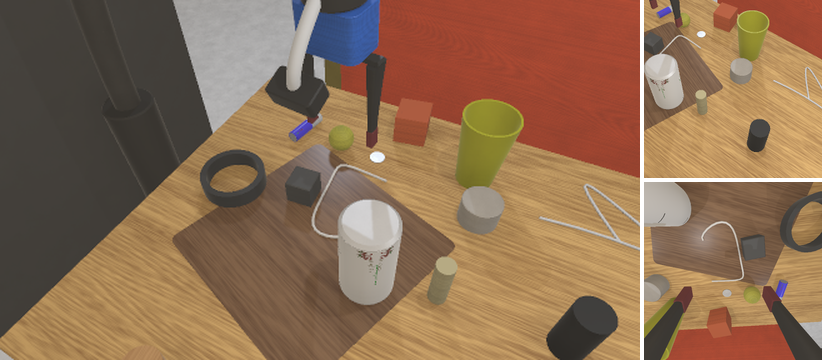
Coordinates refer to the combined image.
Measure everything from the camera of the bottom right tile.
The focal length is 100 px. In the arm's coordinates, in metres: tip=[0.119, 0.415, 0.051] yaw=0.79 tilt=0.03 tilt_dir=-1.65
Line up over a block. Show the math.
Block: pixel (719, 322)
Going straight down, the gripper lands at: (728, 258)
Error right in the picture ≈ -0.021 m
Error up in the picture ≈ -0.143 m
Picture right, in the arm's axes = (cos(yaw), sin(yaw)) = (cos(0.79), sin(0.79)) = (0.704, 0.710)
Picture up, in the arm's axes = (-sin(yaw), cos(yaw)) = (-0.710, 0.704)
Move = error right · picture right + error up · picture up = -0.021 · (0.704, 0.710) + (-0.143) · (-0.710, 0.704) = (0.087, -0.116) m
Target = tip + move = (0.119, 0.415) + (0.087, -0.116) = (0.206, 0.299) m
Length of the move = √(0.087² + (-0.116)²) = 0.145 m
Already lined up (within 0.02 m)? 0.145 ≥ 0.02, so no
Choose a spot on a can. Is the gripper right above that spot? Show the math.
Can: pixel (647, 204)
Going straight down, the gripper lands at: (728, 258)
Error right in the picture ≈ -0.070 m
Error up in the picture ≈ 0.084 m
Picture right, in the arm's axes = (cos(yaw), sin(yaw)) = (cos(0.79), sin(0.79)) = (0.704, 0.710)
Picture up, in the arm's axes = (-sin(yaw), cos(yaw)) = (-0.710, 0.704)
Move = error right · picture right + error up · picture up = -0.070 · (0.704, 0.710) + 0.084 · (-0.710, 0.704) = (-0.109, 0.009) m
Target = tip + move = (0.119, 0.415) + (-0.109, 0.009) = (0.010, 0.424) m
Length of the move = √((-0.109)² + 0.009²) = 0.109 m
Lined up (within 0.02 m)? 0.109 ≥ 0.02, so no
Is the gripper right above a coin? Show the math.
Coin: pixel (727, 292)
Going straight down, the gripper lands at: (728, 258)
Error right in the picture ≈ -0.003 m
Error up in the picture ≈ -0.092 m
Picture right, in the arm's axes = (cos(yaw), sin(yaw)) = (cos(0.79), sin(0.79)) = (0.704, 0.710)
Picture up, in the arm's axes = (-sin(yaw), cos(yaw)) = (-0.710, 0.704)
Move = error right · picture right + error up · picture up = -0.003 · (0.704, 0.710) + (-0.092) · (-0.710, 0.704) = (0.063, -0.067) m
Target = tip + move = (0.119, 0.415) + (0.063, -0.067) = (0.182, 0.348) m
Length of the move = √(0.063² + (-0.067)²) = 0.092 m
Lined up (within 0.02 m)? 0.092 ≥ 0.02, so no
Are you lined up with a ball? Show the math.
Ball: pixel (752, 294)
Going straight down, the gripper lands at: (728, 258)
Error right in the picture ≈ 0.052 m
Error up in the picture ≈ -0.071 m
Picture right, in the arm's axes = (cos(yaw), sin(yaw)) = (cos(0.79), sin(0.79)) = (0.704, 0.710)
Picture up, in the arm's axes = (-sin(yaw), cos(yaw)) = (-0.710, 0.704)
Move = error right · picture right + error up · picture up = 0.052 · (0.704, 0.710) + (-0.071) · (-0.710, 0.704) = (0.087, -0.013) m
Target = tip + move = (0.119, 0.415) + (0.087, -0.013) = (0.206, 0.402) m
Length of the move = √(0.087² + (-0.013)²) = 0.088 m
Lined up (within 0.02 m)? 0.088 ≥ 0.02, so no
